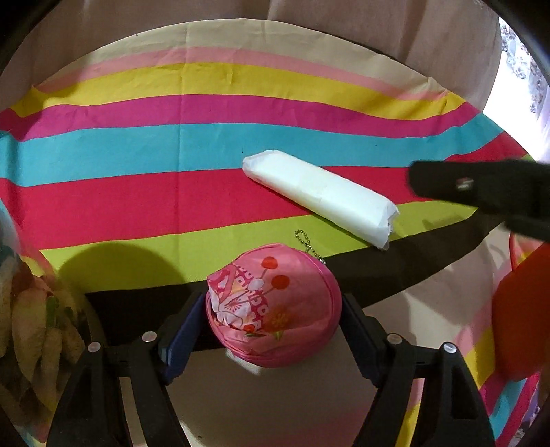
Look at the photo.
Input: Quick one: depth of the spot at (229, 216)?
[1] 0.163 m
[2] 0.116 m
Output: [1] 0.163 m
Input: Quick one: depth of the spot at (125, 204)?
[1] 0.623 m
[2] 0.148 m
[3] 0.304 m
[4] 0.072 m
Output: [2] 0.148 m
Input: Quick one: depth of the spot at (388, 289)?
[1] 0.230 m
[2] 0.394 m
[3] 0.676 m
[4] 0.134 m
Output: [4] 0.134 m
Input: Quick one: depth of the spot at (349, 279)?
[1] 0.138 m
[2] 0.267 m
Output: [1] 0.138 m
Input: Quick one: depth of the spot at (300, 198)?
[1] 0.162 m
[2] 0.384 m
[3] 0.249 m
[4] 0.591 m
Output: [1] 0.162 m
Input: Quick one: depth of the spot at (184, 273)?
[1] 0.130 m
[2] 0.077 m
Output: [1] 0.130 m
